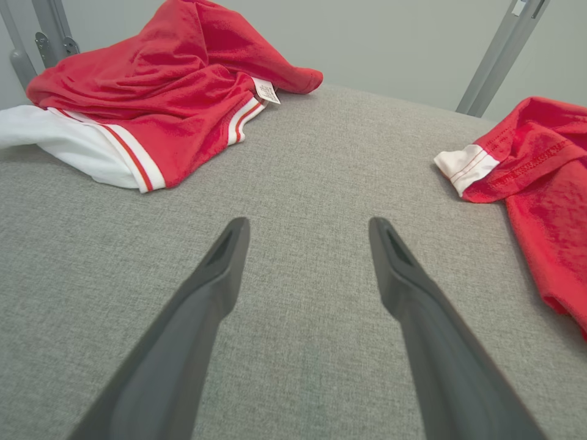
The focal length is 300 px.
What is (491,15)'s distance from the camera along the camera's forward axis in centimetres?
55.9

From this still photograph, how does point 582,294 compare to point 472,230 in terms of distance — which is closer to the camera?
point 582,294

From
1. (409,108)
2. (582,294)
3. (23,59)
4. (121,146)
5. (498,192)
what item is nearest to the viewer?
(582,294)

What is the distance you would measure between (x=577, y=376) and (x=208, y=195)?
0.254 m

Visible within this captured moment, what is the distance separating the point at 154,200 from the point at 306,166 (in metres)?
0.119

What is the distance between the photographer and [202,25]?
0.847 feet

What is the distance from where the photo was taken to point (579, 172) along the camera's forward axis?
0.202 m

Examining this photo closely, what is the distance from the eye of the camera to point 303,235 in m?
0.202

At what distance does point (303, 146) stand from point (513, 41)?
62.9cm

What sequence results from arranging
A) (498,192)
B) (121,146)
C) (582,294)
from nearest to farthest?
(582,294), (121,146), (498,192)

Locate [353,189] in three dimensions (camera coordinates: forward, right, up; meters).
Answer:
(0.237, 0.048, 0.025)

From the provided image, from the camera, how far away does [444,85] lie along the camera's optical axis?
667 mm

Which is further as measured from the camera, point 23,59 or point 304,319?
point 23,59

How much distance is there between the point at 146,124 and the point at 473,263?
0.270 metres

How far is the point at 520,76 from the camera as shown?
0.630 metres

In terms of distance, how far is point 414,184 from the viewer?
0.250m

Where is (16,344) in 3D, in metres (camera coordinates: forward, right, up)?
(0.146, -0.137, -0.062)

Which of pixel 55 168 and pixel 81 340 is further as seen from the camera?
pixel 55 168

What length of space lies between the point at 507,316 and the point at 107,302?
9.16 inches

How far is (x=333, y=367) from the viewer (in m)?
0.155

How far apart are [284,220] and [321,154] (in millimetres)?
87

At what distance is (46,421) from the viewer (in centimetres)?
13.1

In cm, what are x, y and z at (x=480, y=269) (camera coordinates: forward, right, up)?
(19.9, 12.6, -3.4)
